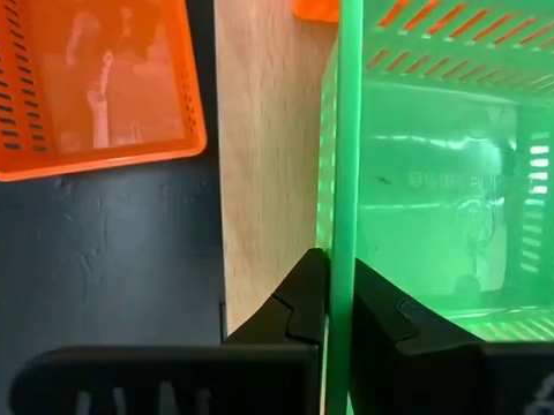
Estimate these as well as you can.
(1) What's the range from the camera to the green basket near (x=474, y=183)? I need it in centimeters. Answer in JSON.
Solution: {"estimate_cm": 17.1}
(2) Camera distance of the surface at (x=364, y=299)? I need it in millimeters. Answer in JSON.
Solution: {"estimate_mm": 74}
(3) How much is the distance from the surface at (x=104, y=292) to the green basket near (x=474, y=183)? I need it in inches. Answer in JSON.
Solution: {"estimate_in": 9.6}
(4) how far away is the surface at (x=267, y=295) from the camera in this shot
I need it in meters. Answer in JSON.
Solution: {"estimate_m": 0.135}
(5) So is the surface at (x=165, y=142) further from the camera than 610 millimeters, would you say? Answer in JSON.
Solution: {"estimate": false}
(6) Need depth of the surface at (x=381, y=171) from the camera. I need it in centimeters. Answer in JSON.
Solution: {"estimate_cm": 16.1}
